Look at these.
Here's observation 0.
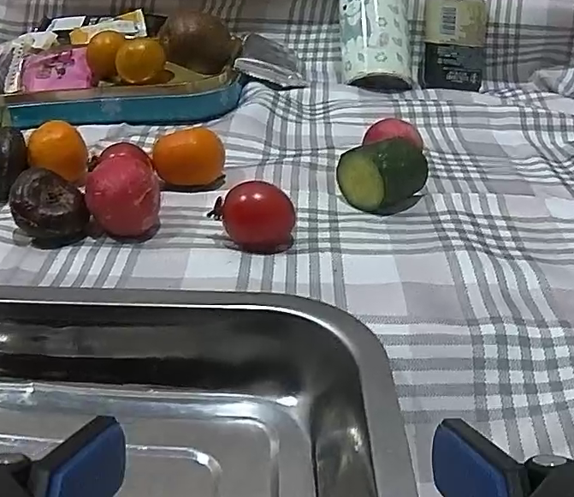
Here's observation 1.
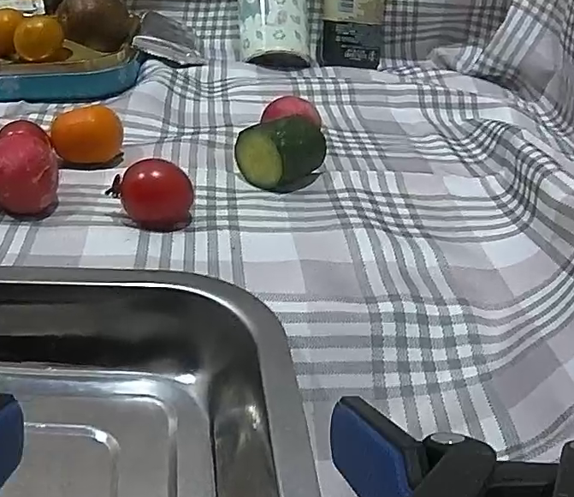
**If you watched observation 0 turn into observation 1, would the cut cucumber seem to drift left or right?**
left

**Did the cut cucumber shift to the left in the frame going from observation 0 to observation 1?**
yes

